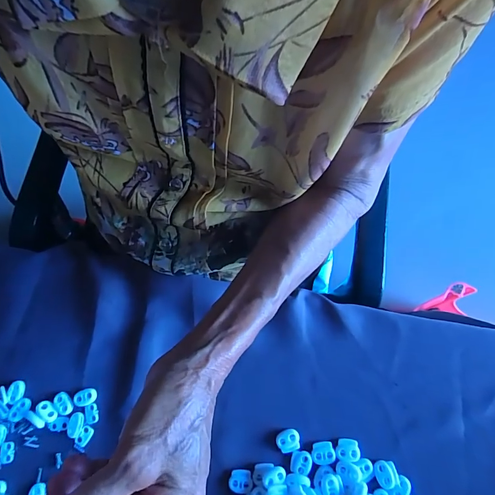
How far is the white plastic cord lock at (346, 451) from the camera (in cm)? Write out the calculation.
Edges: (335, 450), (360, 450)
True size ≈ 2.3 cm
Size in the image = 360 − 335 = 25 px
Focal length ≈ 340 px
Depth = focal length × true size ÷ size in the image = 340 × 2.3 ÷ 25 = 31.3 cm
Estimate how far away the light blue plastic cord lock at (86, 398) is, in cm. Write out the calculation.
Edges: (73, 402), (97, 393)
True size ≈ 2.6 cm
Size in the image = √((97 − 73)² + (402 − 393)²) = 26 px
Depth = focal length × true size ÷ size in the image = 340 × 2.6 ÷ 26 = 34.0 cm
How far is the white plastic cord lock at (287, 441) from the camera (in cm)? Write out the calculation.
Edges: (287, 428), (287, 453)
True size ≈ 2.4 cm
Size in the image = 453 − 428 = 25 px
Depth = focal length × true size ÷ size in the image = 340 × 2.4 ÷ 25 = 32.6 cm
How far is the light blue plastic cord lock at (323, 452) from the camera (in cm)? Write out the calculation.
Edges: (311, 453), (335, 453)
True size ≈ 2.3 cm
Size in the image = 335 − 311 = 24 px
Depth = focal length × true size ÷ size in the image = 340 × 2.3 ÷ 24 = 32.6 cm
